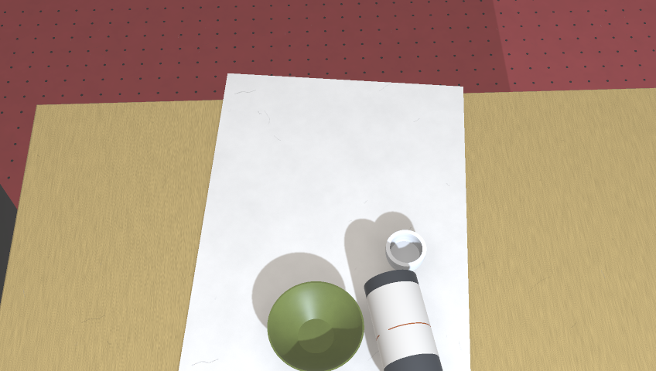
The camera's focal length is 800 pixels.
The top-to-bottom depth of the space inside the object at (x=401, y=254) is 0.7 in.
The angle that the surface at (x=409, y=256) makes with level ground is 0 degrees.
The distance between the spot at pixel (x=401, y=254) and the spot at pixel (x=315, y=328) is 5.6 in.
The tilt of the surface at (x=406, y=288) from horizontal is 21 degrees.
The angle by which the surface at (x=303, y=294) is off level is 48 degrees.
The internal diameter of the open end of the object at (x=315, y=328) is 4.2 in.
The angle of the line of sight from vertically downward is 31 degrees.
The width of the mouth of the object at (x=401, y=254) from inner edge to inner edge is 1.6 in.
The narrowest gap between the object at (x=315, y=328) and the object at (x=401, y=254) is 2.8 in.
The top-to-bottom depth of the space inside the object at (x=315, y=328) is 1.3 in.
